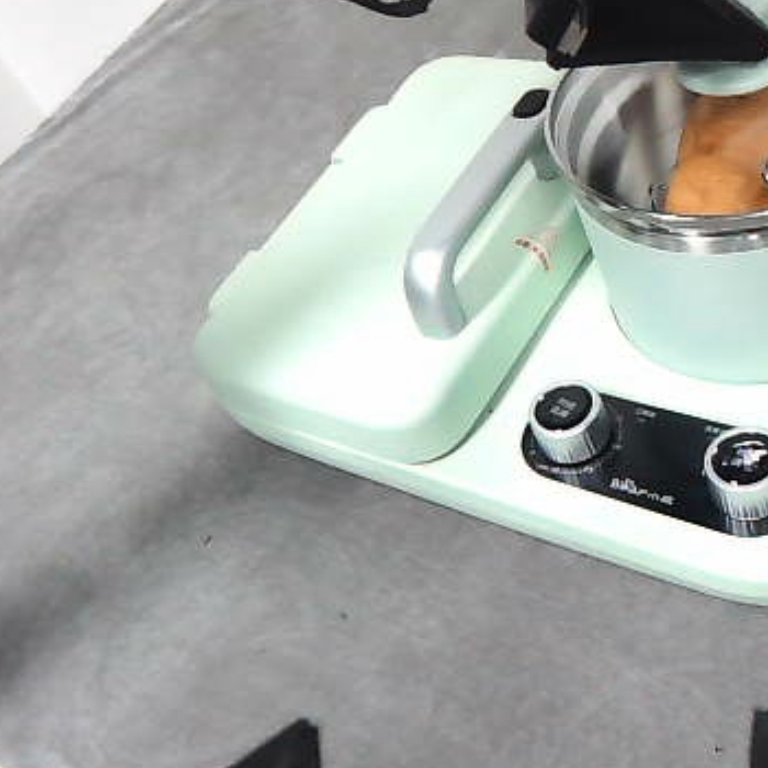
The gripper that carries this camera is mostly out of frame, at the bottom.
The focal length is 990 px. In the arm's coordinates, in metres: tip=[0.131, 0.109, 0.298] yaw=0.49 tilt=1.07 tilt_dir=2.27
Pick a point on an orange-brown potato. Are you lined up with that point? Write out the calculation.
Orange-brown potato: at (733, 132)
Where the gripper would land if lowered straight down: below the picture
Gap right in the picture ≈ 0.039 m
Gap up in the picture ≈ 0.313 m
Picture right, in the arm's axes = (cos(yaw), sin(yaw)) = (cos(0.49), sin(0.49)) = (0.882, 0.471)
Picture up, in the arm's axes = (-sin(yaw), cos(yaw)) = (-0.471, 0.882)
Move = gap right × picture right + gap up × picture up = 0.039 × (0.882, 0.471) + 0.313 × (-0.471, 0.882) = (-0.113, 0.294) m
New position = tip + move = (0.131, 0.109) + (-0.113, 0.294) = (0.018, 0.403) m
Length of the move = √((-0.113)² + 0.294²) = 0.315 m
Lined up (within 0.02 m)? 0.315 ≥ 0.02, so no
